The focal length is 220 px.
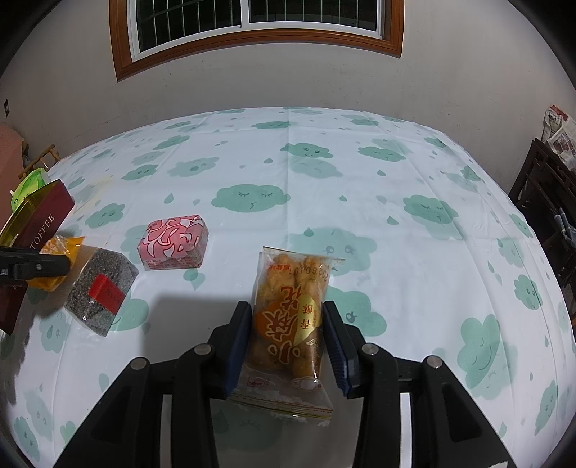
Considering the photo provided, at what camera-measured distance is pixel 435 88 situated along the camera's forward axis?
743mm

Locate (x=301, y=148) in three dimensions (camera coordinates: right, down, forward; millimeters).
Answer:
(23, -132, 269)

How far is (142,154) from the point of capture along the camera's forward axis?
0.299 m

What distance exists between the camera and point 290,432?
8.3cm

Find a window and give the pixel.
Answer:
(252, 21)

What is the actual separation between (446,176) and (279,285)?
0.969ft

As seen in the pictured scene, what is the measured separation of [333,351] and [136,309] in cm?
13.2

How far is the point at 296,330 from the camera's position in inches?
3.82

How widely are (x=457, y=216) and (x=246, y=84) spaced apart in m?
1.087

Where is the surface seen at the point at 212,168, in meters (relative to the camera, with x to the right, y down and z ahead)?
(-0.084, -0.096, 0.240)

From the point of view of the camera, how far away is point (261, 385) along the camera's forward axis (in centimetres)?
8.7

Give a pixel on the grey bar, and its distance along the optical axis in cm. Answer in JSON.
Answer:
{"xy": [100, 291], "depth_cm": 10.7}

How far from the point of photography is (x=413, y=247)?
15.8cm

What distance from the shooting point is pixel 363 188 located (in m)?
0.209

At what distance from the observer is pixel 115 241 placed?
0.167 meters

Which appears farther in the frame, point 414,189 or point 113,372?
point 414,189

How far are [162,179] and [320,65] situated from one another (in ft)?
3.299

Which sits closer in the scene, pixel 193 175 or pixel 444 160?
pixel 193 175

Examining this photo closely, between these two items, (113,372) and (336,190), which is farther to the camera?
(336,190)
